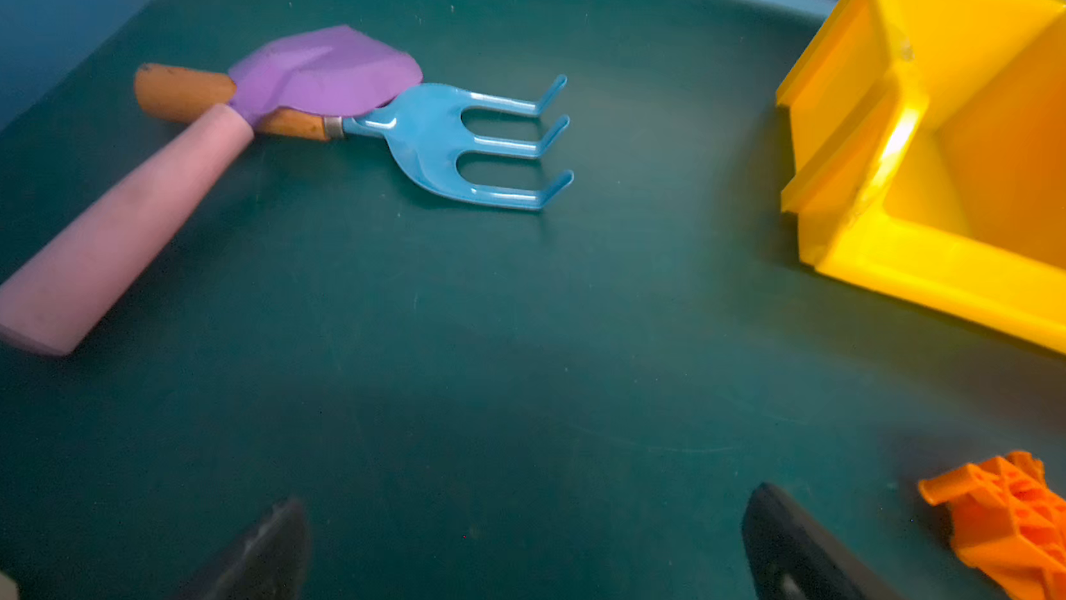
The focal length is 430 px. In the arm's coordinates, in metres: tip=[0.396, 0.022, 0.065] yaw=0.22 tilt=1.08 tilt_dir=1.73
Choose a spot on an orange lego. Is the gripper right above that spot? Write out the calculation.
Orange lego: pixel (1013, 545)
Where the gripper would land: (496, 527)
Gap right in the image ≈ 0.165 m
Gap up in the image ≈ -0.006 m
Image right, in the arm's axes = (cos(yaw), sin(yaw)) = (cos(0.22), sin(0.22)) = (0.976, 0.218)
Image up, in the arm's axes = (-sin(yaw), cos(yaw)) = (-0.218, 0.976)
Move = gap right · image right + gap up · image up = 0.165 · (0.976, 0.218) + (-0.006) · (-0.218, 0.976) = (0.162, 0.030) m
Target = tip + move = (0.396, 0.022) + (0.162, 0.030) = (0.558, 0.052) m
Distance to move = √(0.162² + 0.030²) = 0.165 m
Lined up (within 0.02 m)? 0.165 ≥ 0.02, so no
